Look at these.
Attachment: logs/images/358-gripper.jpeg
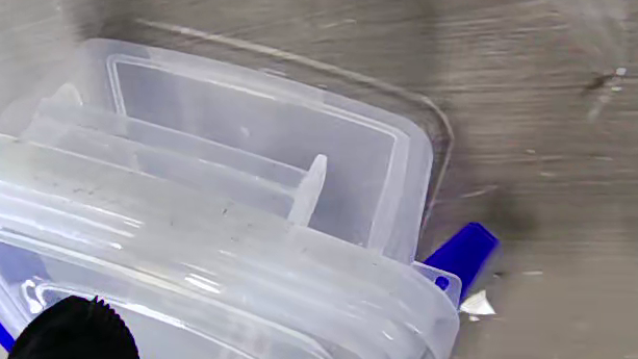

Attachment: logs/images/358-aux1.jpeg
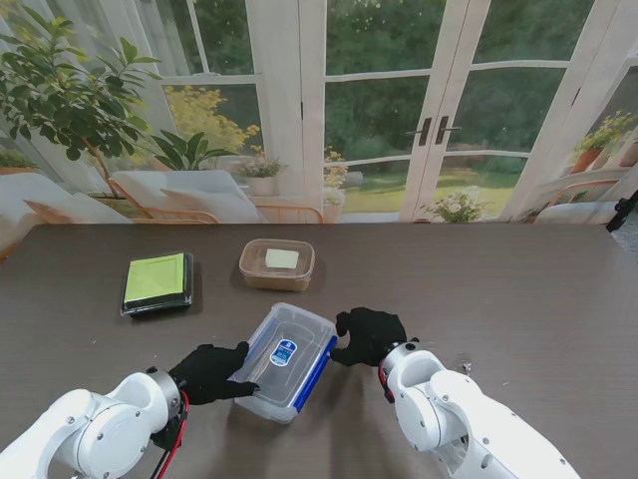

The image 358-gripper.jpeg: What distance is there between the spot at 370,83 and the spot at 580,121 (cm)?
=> 5.5 centimeters
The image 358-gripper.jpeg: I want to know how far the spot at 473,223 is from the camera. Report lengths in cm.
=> 18.6 centimeters
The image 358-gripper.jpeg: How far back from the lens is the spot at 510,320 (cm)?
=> 23.1 centimeters
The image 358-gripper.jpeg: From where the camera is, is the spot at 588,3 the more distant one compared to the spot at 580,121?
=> No
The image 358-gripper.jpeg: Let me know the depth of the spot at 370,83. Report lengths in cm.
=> 16.3 centimeters
